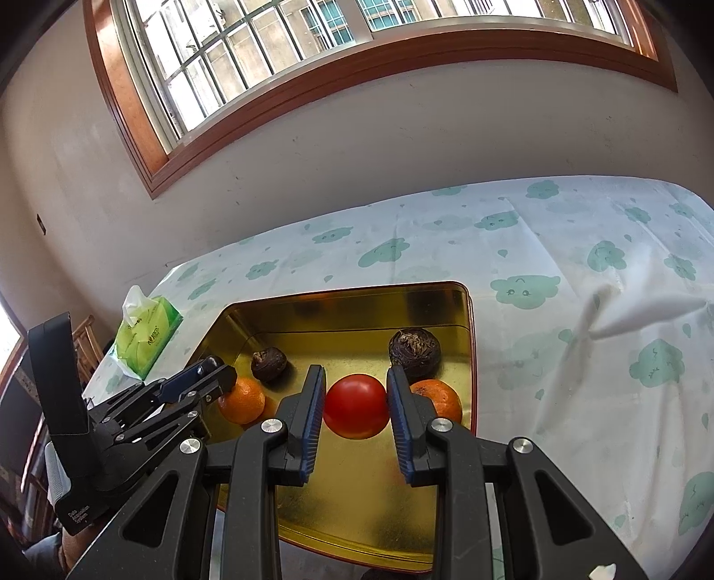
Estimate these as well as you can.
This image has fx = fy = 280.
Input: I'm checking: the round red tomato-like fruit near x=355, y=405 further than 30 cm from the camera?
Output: No.
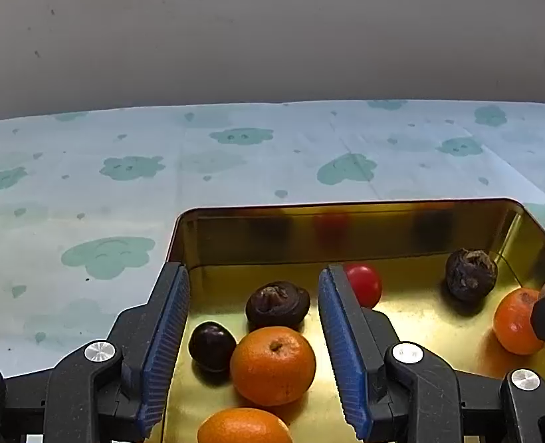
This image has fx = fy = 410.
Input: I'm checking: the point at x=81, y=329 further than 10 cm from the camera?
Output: Yes.
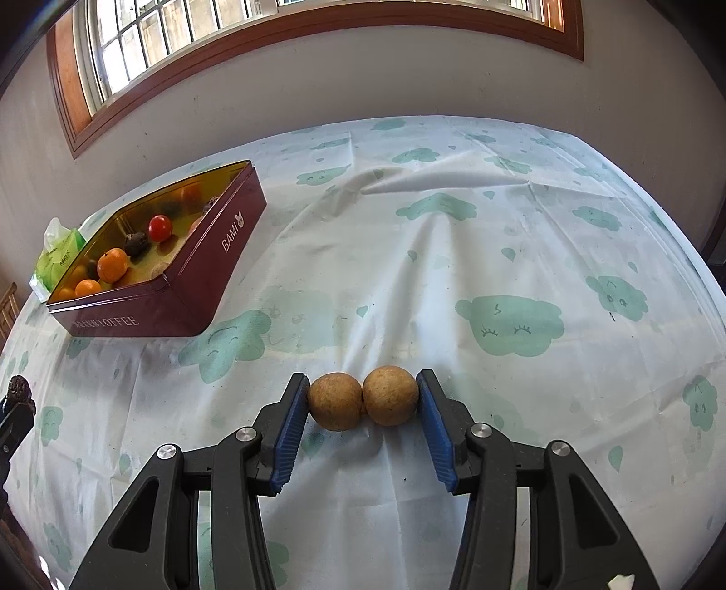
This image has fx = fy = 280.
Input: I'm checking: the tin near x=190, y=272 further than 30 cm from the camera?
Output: No.
